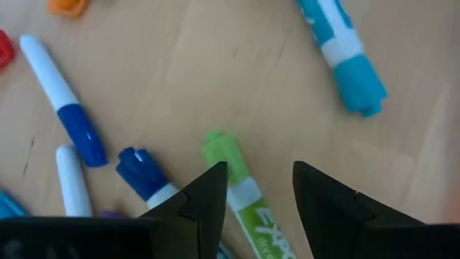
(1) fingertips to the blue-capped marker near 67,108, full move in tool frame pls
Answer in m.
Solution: 0.097 m left, then 0.025 m up, then 0.022 m forward
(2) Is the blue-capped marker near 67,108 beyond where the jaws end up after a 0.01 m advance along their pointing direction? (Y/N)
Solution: Y
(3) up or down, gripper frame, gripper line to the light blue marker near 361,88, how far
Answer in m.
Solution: 0.038 m up
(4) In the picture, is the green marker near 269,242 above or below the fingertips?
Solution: Below
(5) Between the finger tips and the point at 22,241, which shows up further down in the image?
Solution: The point at 22,241
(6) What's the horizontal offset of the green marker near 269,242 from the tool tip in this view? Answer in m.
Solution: 0.007 m right
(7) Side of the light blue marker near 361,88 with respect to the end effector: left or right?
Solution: Right
